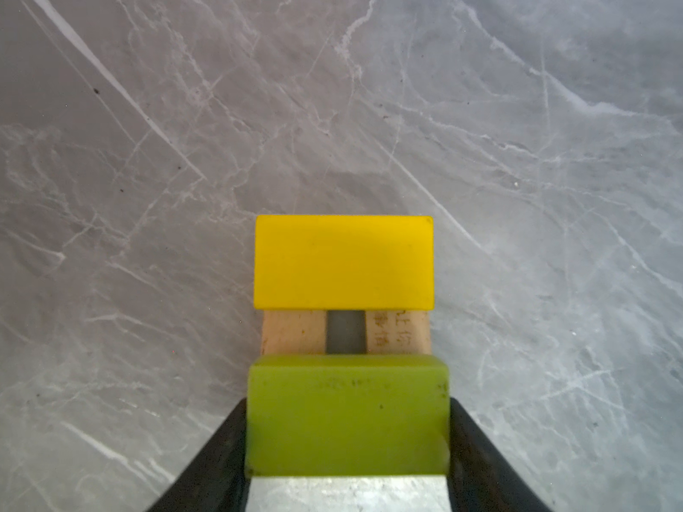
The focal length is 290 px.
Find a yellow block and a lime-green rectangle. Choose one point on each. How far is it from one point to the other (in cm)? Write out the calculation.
Yellow block: at (329, 262), depth ≈ 9.8 cm
Lime-green rectangle: at (343, 414), depth ≈ 8.5 cm
Gap across the image ≈ 4.2 cm
Depth gap = 9.8 - 8.5 = 1.3 cm
Total distance = √(gap across the image² + depth gap²) = √(4.2² + 1.3²) = 4.4 cm
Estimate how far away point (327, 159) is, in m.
0.129
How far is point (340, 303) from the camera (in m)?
0.097
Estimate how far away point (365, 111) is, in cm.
13.0
